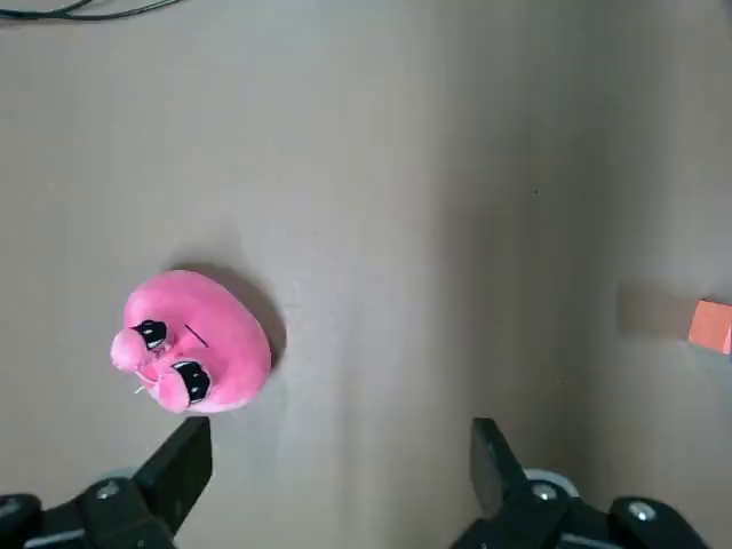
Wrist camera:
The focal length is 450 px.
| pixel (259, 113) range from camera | 23.4 inches |
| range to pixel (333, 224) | 24.0 inches |
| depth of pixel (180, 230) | 24.1 inches |
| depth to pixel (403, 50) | 22.9 inches |
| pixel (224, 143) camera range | 23.6 inches |
